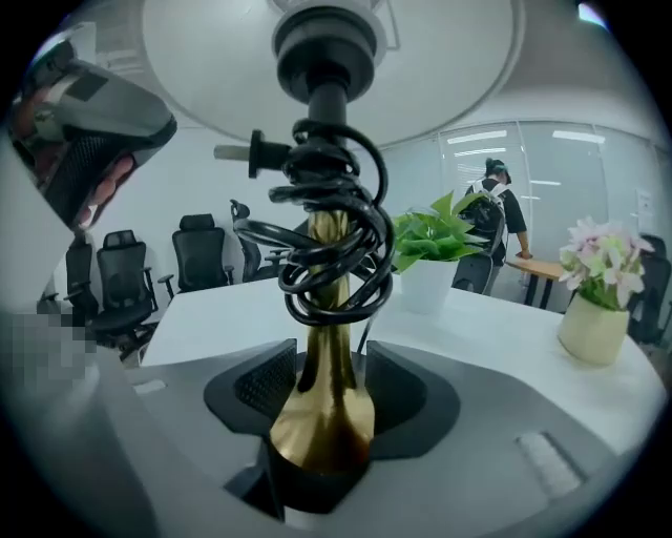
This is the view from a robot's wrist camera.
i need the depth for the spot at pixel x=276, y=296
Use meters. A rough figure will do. ~0.3 m
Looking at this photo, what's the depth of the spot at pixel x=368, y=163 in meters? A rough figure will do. ~2.4 m
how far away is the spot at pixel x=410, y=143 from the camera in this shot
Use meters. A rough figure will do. ~1.8 m
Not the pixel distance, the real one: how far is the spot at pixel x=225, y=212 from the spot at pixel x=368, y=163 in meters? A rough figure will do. ~2.3 m
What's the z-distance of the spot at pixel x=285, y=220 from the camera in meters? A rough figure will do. ~1.8 m
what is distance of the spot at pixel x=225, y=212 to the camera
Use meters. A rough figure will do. ~1.4 m
